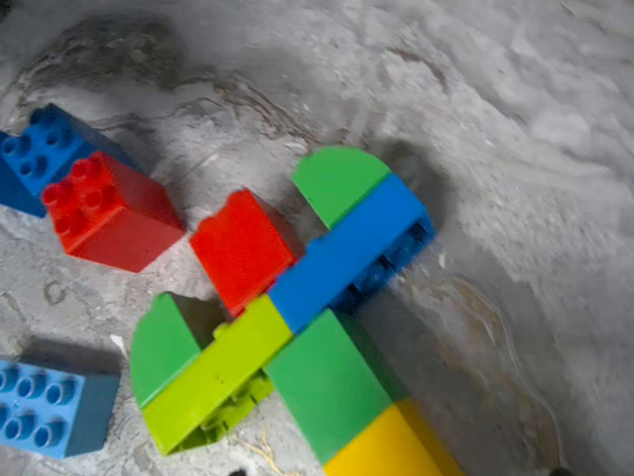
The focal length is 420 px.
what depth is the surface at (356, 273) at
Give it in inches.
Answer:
The surface at (356, 273) lies at roughly 6.1 in from the camera.
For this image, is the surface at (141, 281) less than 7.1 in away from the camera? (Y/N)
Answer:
N
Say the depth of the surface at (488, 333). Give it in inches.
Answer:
The z-distance from the camera to the surface at (488, 333) is 6.3 in.
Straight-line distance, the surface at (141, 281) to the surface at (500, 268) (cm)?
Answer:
As the crow flies, the surface at (141, 281) to the surface at (500, 268) is 17.4 cm.
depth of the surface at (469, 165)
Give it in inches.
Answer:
In camera coordinates, the surface at (469, 165) has a depth of 7.1 in.
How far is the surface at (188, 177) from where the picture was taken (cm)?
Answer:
From where the picture was taken, the surface at (188, 177) is about 23.7 cm away.
